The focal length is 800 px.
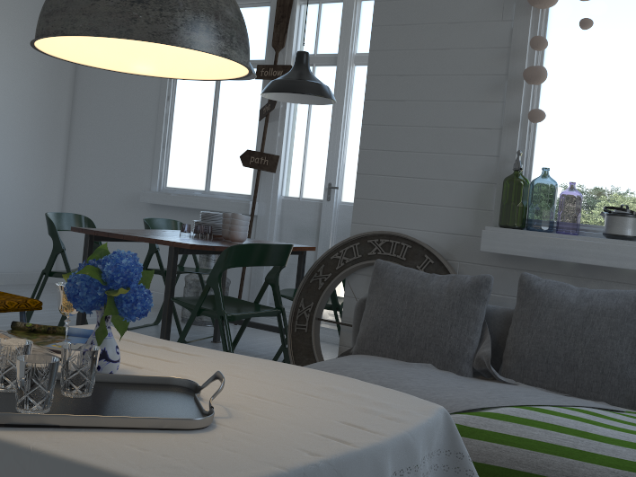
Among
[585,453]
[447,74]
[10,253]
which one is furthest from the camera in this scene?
[10,253]

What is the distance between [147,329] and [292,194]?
6.41 ft

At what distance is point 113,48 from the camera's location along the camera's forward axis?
2393mm

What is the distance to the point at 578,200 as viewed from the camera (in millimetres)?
12226

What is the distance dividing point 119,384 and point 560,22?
3218mm

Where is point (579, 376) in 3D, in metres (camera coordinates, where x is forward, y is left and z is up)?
(3.52, -1.13, -0.60)

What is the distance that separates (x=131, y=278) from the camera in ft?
6.87

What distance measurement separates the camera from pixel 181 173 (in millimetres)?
8632

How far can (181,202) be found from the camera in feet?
27.3

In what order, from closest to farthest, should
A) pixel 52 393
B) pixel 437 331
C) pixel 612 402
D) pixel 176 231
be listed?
pixel 52 393, pixel 612 402, pixel 437 331, pixel 176 231

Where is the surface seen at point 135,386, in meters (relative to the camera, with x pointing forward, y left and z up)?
(2.08, 0.48, -0.39)

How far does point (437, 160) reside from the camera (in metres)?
4.53

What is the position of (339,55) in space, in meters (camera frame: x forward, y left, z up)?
(7.55, -0.20, 1.75)

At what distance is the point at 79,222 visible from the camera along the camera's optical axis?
20.6 ft

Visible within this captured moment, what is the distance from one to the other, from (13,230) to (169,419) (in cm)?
787

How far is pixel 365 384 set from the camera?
245cm

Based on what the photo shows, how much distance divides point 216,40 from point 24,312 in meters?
2.95

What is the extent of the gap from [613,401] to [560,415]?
501 millimetres

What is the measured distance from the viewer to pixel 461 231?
14.6 ft

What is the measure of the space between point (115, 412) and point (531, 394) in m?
2.05

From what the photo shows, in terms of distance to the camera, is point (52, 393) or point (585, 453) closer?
point (52, 393)

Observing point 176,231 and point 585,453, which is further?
point 176,231

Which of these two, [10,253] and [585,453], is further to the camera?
[10,253]
